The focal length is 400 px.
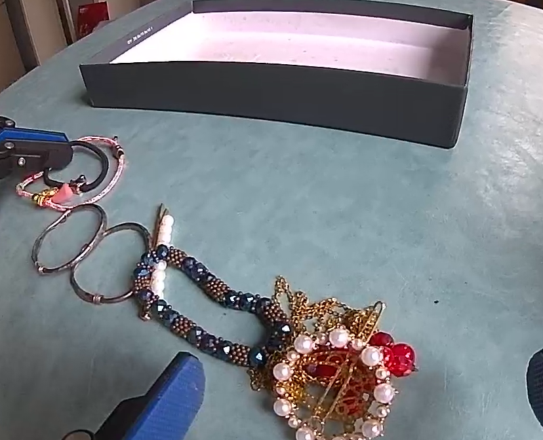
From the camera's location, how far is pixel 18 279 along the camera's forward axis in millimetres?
190

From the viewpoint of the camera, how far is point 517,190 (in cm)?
18.5

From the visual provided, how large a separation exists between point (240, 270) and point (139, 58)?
0.280 meters

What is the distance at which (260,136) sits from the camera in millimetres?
247

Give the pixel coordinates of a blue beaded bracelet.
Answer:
(210, 301)

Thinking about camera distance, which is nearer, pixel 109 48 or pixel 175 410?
pixel 175 410

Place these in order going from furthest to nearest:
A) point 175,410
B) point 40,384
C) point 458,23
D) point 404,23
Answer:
point 404,23 → point 458,23 → point 40,384 → point 175,410

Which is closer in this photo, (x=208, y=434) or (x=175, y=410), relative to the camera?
(x=175, y=410)

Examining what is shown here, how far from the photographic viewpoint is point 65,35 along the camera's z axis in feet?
9.429

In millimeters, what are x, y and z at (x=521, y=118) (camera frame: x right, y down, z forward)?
(171, -76, 237)

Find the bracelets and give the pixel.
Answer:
(95, 173)

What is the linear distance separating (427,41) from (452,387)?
311mm

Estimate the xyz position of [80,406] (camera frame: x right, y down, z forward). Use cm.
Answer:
(-7.9, 7.0, 13.5)

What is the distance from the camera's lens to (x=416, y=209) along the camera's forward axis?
0.184m

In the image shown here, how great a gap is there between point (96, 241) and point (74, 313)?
41 millimetres

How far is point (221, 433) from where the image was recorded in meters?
0.123

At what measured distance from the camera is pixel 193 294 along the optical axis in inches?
6.57

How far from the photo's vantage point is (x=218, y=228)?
193 millimetres

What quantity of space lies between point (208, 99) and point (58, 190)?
0.116m
